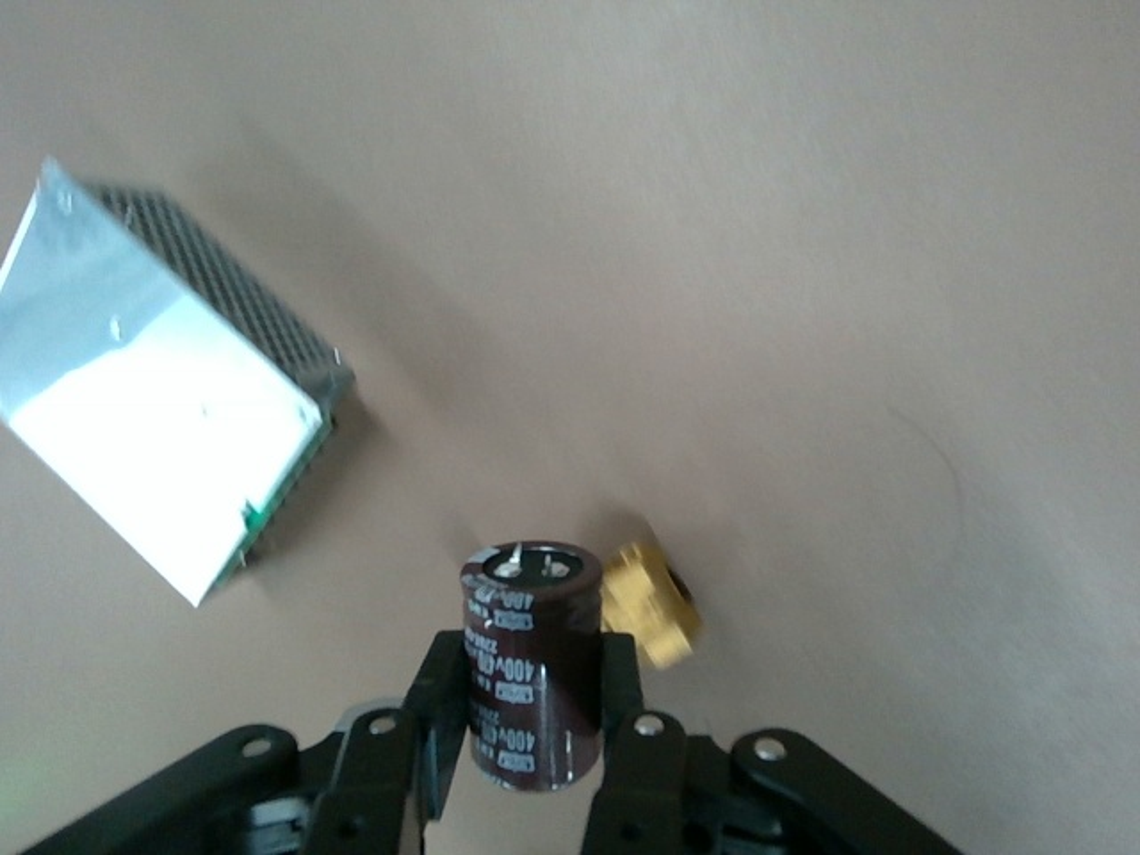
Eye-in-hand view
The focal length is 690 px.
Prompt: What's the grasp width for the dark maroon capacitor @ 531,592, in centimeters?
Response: 2.7 centimeters

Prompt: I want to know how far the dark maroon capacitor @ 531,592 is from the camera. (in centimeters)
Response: 13.4 centimeters

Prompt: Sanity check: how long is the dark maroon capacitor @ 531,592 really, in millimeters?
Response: 51 millimeters

